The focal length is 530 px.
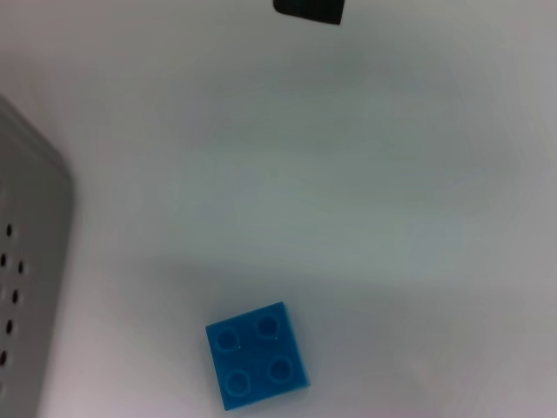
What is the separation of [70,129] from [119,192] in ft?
0.140

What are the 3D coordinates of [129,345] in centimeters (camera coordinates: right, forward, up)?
(-5.8, 21.5, -5.3)

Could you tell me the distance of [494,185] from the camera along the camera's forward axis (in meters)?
0.215

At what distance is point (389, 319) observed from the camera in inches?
8.05

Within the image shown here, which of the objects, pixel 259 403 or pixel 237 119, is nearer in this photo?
pixel 259 403

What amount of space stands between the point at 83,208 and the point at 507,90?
0.625 feet

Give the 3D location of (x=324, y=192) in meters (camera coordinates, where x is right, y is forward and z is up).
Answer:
(0.022, 0.224, 0.008)

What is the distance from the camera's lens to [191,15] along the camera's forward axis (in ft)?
0.856

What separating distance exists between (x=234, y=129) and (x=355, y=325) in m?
0.101

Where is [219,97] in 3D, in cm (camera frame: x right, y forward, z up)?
(-2.4, 24.5, 5.3)

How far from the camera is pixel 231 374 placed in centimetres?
19.6

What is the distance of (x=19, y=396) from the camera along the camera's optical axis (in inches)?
7.36

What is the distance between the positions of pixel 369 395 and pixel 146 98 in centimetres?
16.3

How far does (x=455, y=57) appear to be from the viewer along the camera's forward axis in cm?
23.5

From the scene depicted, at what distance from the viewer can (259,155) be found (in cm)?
23.3

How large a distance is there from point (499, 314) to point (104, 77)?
0.203 meters

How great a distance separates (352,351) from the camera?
0.665 ft

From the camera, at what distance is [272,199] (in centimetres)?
22.6

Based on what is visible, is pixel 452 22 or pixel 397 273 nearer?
pixel 397 273

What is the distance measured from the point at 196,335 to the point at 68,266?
0.211 ft

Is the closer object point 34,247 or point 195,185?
point 34,247
